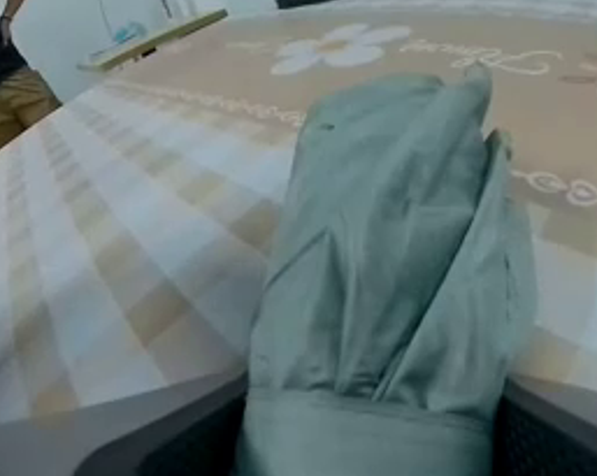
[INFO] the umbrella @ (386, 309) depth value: 7.0 cm
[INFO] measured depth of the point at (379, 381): 6.6 cm
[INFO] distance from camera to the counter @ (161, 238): 22.3 cm
